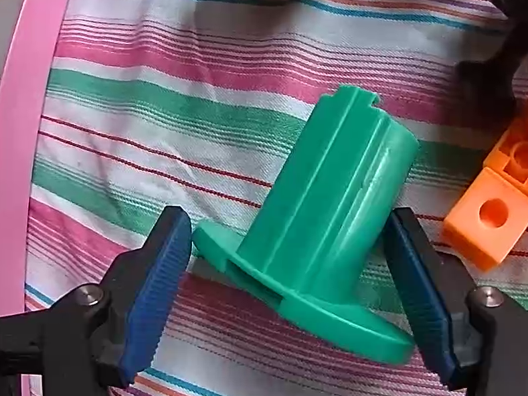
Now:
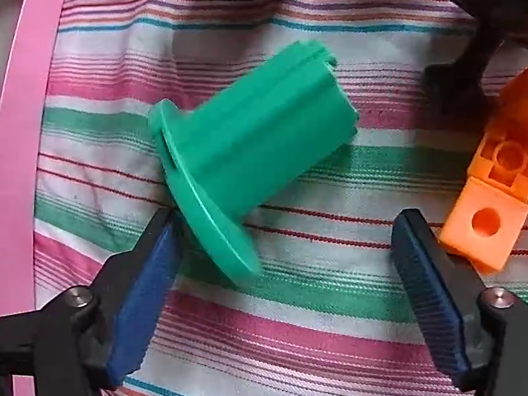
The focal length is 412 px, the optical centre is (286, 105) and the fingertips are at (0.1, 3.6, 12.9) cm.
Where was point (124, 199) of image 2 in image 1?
[132, 170]
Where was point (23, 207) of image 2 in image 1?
[22, 173]
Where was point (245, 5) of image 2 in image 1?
out of view
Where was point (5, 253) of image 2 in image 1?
out of view
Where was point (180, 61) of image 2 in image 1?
[202, 32]
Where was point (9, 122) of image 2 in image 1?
[13, 84]
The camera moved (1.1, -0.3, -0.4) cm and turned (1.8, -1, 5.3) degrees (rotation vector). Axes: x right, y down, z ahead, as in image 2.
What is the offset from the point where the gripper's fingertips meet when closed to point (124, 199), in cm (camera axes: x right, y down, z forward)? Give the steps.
Match in image 1: (132, 170)
Lens distortion: too large to triangulate
Depth ≈ 15.3 cm
Right of the camera ≈ -6.5 cm
Down from the camera ≈ 3.8 cm
From the fingertips = (right, down, depth) - fingertips = (-6.5, 3.8, 15.3) - (0.1, 3.6, 12.9) = (-6.6, 0.2, 2.4) cm
Would the fingertips close on that exact spot? no
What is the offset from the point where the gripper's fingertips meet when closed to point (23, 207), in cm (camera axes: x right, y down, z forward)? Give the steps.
Match in image 1: (22, 173)
Lens distortion: too large to triangulate
Depth ≈ 16.1 cm
Right of the camera ≈ -12.4 cm
Down from the camera ≈ 4.8 cm
From the fingertips = (right, down, depth) - fingertips = (-12.4, 4.8, 16.1) - (0.1, 3.6, 12.9) = (-12.5, 1.2, 3.2) cm
Would the fingertips close on that exact spot? no
